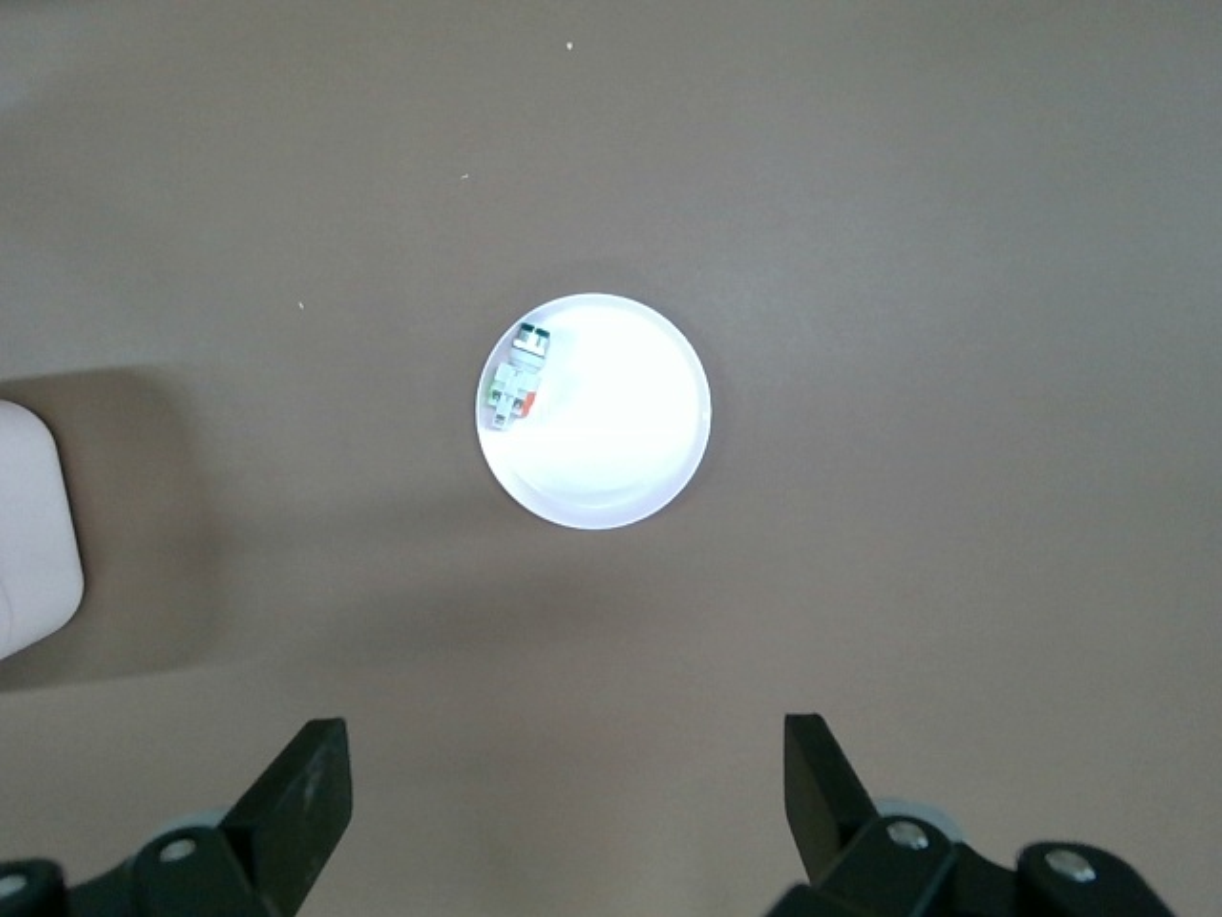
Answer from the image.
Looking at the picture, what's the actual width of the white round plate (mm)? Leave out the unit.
184
